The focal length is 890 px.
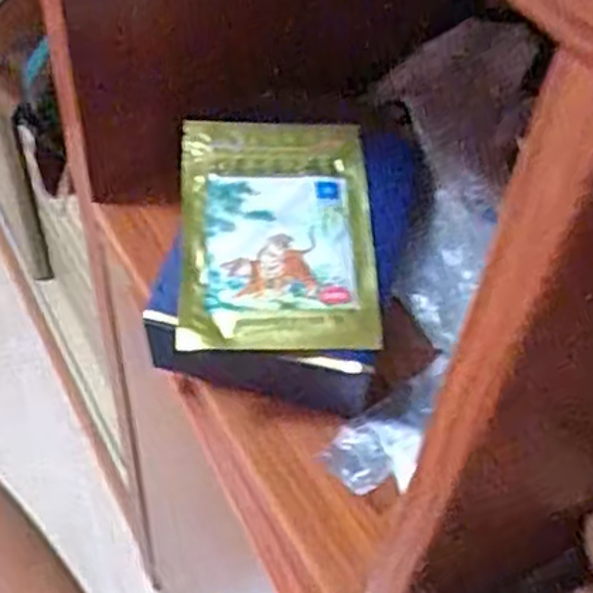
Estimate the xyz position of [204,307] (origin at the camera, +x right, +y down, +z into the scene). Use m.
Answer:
(-0.053, 0.007, 0.518)

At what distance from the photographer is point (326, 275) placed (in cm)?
52.8

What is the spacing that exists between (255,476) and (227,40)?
36.6 cm

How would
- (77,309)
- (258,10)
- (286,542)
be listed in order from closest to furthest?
(286,542)
(258,10)
(77,309)

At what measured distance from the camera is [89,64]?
0.726 metres

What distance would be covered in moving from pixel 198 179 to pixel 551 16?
0.402 meters

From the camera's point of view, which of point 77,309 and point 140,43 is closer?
point 140,43

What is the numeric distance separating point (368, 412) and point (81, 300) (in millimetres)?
971

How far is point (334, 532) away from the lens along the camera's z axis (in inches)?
19.90

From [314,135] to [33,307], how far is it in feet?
3.717

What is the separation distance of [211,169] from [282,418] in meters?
0.162

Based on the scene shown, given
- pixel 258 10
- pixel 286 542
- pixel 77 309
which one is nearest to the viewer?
pixel 286 542

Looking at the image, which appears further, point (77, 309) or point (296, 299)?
point (77, 309)

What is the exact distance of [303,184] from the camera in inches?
22.32

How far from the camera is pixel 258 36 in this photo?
716 millimetres

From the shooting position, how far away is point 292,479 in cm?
53.1

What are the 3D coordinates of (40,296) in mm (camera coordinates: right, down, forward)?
(-441, 0, 1529)

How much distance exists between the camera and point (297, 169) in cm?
57.4

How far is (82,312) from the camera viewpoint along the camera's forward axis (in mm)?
1460

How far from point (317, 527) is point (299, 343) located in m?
0.104

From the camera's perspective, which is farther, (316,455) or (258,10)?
(258,10)

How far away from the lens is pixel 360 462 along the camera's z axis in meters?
0.528

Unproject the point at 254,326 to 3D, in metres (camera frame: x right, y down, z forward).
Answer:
(-0.024, 0.017, 0.511)
